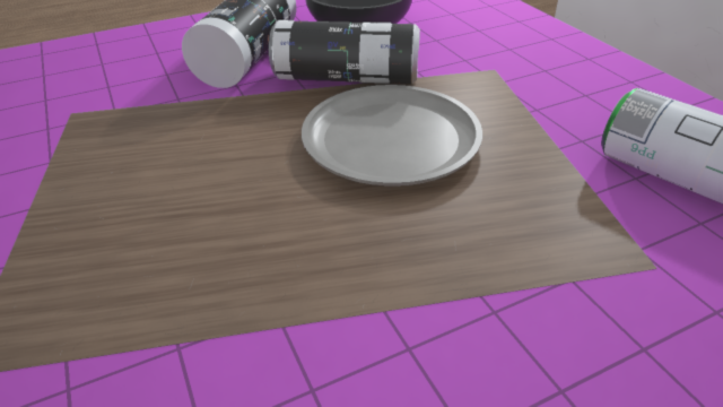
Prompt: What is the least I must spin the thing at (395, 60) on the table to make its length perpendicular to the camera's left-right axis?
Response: 82°

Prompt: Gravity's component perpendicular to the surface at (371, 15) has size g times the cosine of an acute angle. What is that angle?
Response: 83°

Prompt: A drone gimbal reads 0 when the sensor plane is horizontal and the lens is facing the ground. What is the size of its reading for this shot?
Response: 50°

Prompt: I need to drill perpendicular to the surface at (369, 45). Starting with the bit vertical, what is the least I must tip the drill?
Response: 51°

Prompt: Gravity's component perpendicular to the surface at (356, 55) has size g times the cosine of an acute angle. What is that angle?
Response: 71°

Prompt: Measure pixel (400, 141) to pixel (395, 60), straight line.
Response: 9 cm

